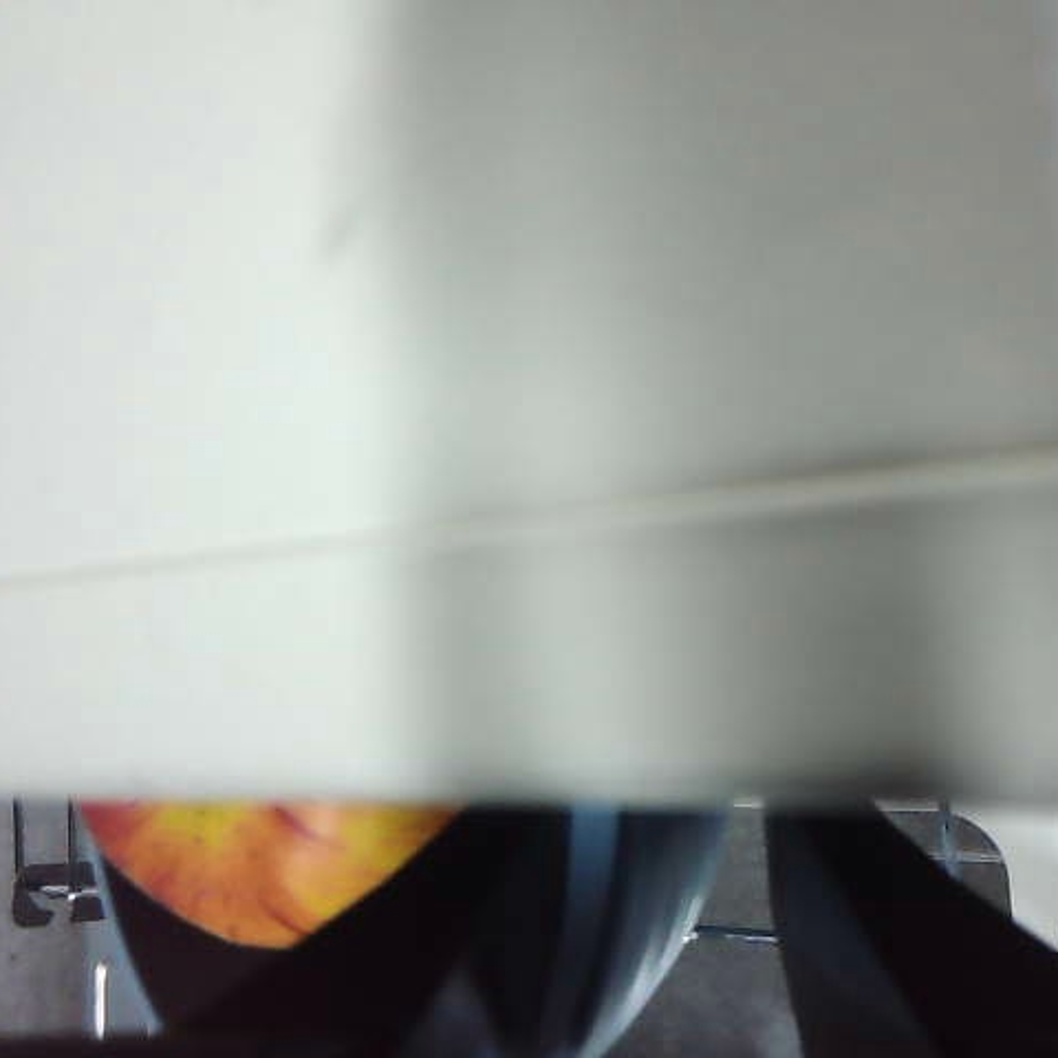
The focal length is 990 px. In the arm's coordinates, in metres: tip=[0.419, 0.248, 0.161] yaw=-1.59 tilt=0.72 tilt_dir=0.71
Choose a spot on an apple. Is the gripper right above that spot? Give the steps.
Apple: pixel (274, 862)
Where the gripper would land: (671, 764)
Error right in the picture ≈ -0.040 m
Error up in the picture ≈ -0.012 m
Picture right, in the arm's axes = (cos(yaw), sin(yaw)) = (cos(-1.59), sin(-1.59)) = (-0.019, -1.000)
Picture up, in the arm's axes = (-sin(yaw), cos(yaw)) = (1.000, -0.019)
Move = error right × picture right + error up × picture up = -0.040 × (-0.019, -1.000) + (-0.012) × (1.000, -0.019) = (-0.011, 0.040) m
New position = tip + move = (0.419, 0.248) + (-0.011, 0.040) = (0.408, 0.288) m
Length of the move = √((-0.011)² + 0.040²) = 0.041 m
Lined up (within 0.02 m)? 0.041 ≥ 0.02, so no
